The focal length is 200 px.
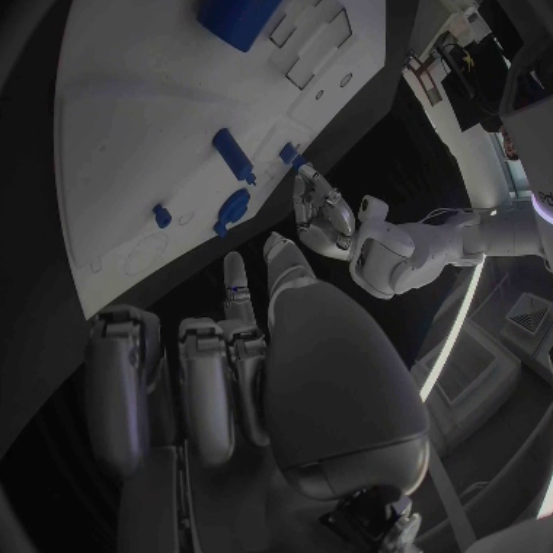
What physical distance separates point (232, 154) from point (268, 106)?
0.08m

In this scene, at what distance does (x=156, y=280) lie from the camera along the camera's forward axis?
1.031ft

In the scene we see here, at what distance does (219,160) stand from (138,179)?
0.09m

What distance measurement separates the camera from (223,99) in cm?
13.7

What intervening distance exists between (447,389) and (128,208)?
9.642ft

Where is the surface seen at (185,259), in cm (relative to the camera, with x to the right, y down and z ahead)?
(-17.8, -2.9, 36.3)

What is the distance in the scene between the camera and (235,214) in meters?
0.33

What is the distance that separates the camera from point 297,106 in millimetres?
226

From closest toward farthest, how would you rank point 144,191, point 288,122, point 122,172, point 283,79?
point 122,172
point 144,191
point 283,79
point 288,122

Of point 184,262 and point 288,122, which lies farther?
point 184,262

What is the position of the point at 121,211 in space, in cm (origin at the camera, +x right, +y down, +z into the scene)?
(-12.2, -4.4, 12.5)

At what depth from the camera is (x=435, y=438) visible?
1.51m

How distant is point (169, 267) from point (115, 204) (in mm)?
223

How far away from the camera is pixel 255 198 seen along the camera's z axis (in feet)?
1.34

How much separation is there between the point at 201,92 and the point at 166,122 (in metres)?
0.04

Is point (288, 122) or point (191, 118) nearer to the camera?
point (191, 118)

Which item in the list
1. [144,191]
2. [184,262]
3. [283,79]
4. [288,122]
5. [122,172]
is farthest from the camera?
[184,262]

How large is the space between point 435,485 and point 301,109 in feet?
8.39

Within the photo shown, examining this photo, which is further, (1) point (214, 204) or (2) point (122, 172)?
(1) point (214, 204)

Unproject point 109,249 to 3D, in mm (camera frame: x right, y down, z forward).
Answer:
(-149, -23, 139)

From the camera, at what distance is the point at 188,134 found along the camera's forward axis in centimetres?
12.8

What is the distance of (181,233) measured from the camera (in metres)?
0.26

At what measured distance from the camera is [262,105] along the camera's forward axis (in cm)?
18.3
